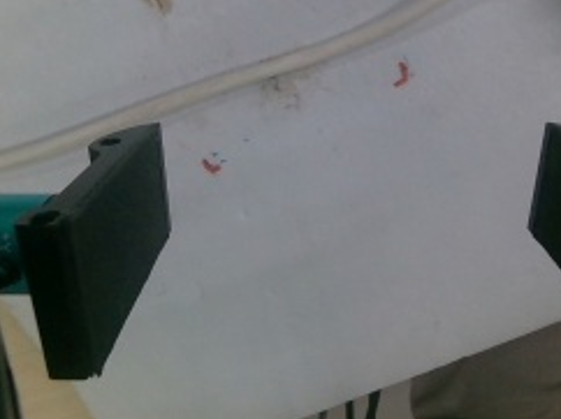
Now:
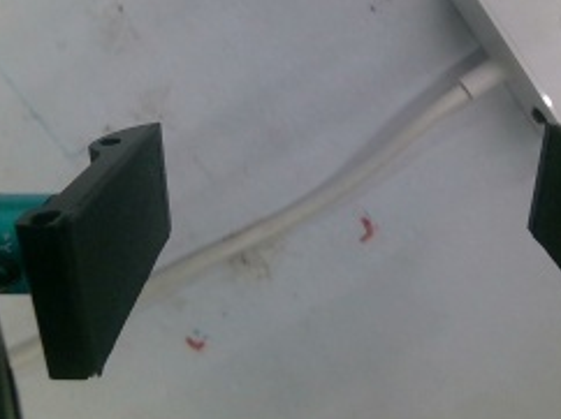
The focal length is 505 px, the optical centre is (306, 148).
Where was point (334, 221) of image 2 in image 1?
[373, 61]
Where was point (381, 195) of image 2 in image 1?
[423, 43]
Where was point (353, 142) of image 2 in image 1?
out of view
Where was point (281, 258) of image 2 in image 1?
[314, 90]
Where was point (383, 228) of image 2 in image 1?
[419, 76]
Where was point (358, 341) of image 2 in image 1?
[371, 186]
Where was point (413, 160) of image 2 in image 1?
[461, 13]
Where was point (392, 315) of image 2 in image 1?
[409, 166]
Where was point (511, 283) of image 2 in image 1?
[526, 151]
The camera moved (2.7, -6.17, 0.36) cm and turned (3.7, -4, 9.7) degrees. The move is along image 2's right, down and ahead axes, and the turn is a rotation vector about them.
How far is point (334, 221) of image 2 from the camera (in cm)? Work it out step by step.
Same point in image 1: (373, 61)
Lens distortion: small
Without the rotation = (373, 61) rotated by (-3.7, 4, -9.7) degrees = (395, 80)
Parallax in y = 80 - 221 = -141 px
Pixels from centre = 80 - 148 = -68 px
Depth = (focal length · move down - pixels from centre · move ahead) / parallax = (505 · (-6.17) - (-68) · 0.36) / (-141) = (-3115.85 - (-24.48)) / (-141) = -3091.37 / (-141) = 21.9 cm
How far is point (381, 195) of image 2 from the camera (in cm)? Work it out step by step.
Same point in image 1: (423, 43)
Lens distortion: small
Without the rotation = (423, 43) rotated by (-3.7, 4, -9.7) degrees = (442, 54)
Parallax in y = 54 - 195 = -141 px
Pixels from centre = 54 - 148 = -94 px
Depth = (focal length · move down - pixels from centre · move ahead) / parallax = (505 · (-6.17) - (-94) · 0.36) / (-141) = (-3115.85 - (-33.84)) / (-141) = -3082.01 / (-141) = 21.9 cm
